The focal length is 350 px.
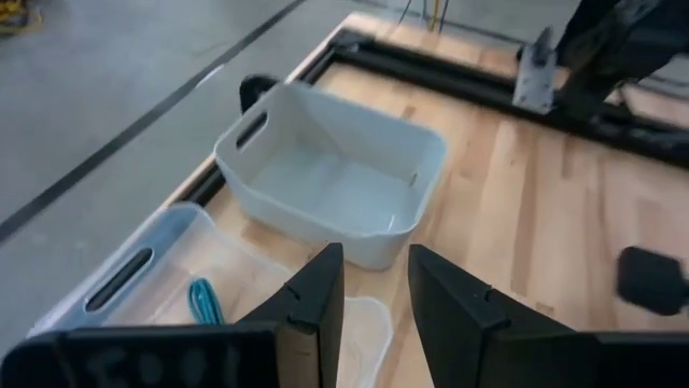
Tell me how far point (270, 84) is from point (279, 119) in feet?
0.301

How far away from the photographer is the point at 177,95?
5.902 ft

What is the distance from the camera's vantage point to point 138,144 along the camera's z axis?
157.1 cm

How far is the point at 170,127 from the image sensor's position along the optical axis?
1.652 m

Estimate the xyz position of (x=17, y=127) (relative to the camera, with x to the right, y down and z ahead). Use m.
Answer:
(-1.520, -0.319, 1.590)

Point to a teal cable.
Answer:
[202, 303]

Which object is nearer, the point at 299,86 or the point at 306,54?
the point at 299,86

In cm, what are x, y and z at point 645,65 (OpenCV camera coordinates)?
(32.6, -14.4, 37.8)

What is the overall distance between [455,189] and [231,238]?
254 mm

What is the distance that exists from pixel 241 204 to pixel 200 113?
5.134 feet

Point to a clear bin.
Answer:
[140,280]

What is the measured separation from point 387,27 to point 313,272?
62.2 centimetres

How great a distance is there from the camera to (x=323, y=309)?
66 millimetres

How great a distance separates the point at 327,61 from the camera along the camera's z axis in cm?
53.3

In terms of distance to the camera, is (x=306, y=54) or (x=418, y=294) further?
(x=306, y=54)

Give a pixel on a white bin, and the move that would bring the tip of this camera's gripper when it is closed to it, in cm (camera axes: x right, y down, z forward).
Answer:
(334,183), offset (-2.5, -3.4, 28.7)

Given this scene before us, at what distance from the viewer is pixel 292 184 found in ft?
1.283

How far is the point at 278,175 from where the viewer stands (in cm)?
39.7

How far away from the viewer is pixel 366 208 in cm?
37.9

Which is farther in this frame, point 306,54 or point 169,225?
point 306,54
